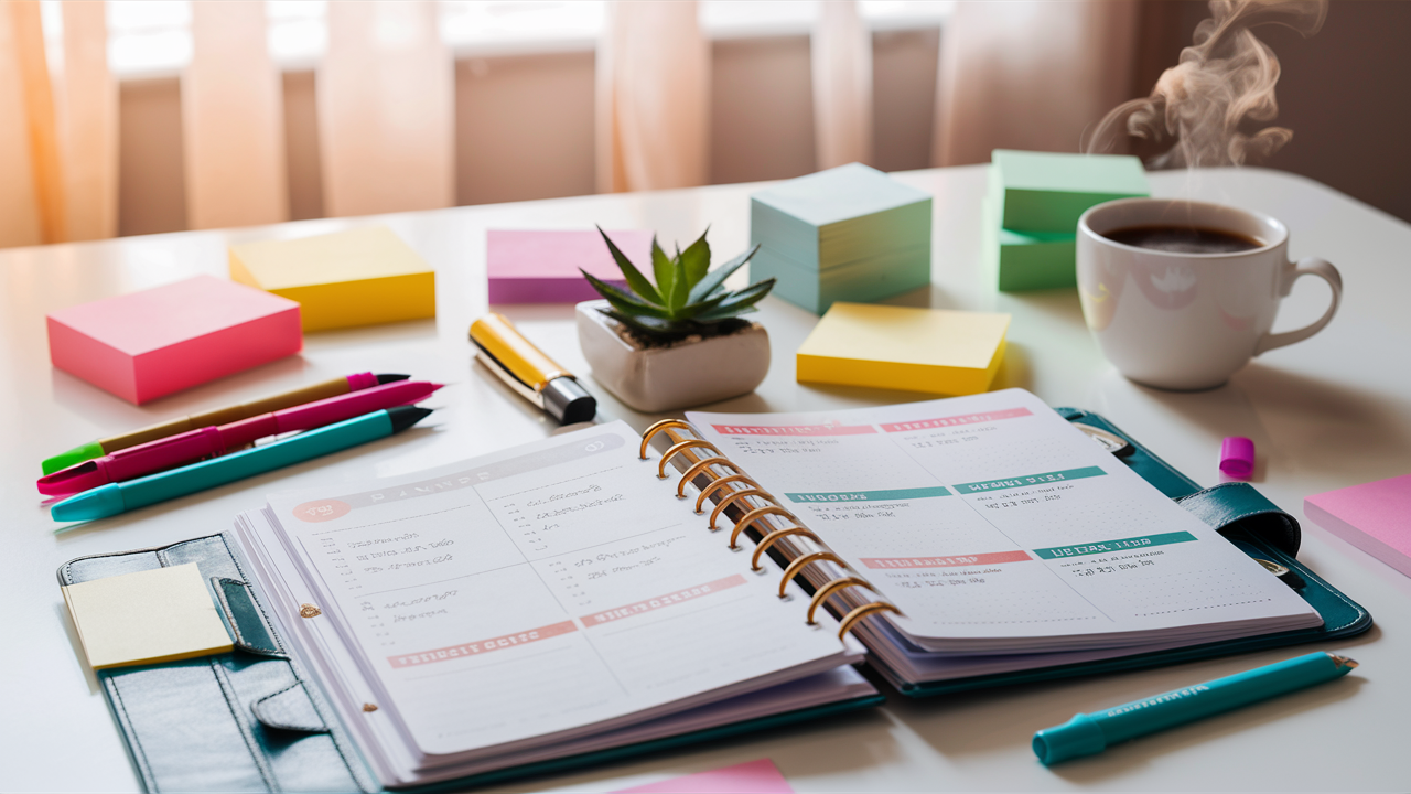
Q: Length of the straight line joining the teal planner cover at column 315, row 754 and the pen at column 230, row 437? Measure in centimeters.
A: 16.8 centimeters.
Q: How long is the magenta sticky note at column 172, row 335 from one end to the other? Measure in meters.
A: 0.095 meters.
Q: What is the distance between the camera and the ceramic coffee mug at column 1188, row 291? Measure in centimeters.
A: 63.1 centimeters.
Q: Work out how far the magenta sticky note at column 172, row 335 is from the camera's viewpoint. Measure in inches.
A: 25.6 inches.
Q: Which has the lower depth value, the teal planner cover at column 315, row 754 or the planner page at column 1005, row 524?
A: The teal planner cover.
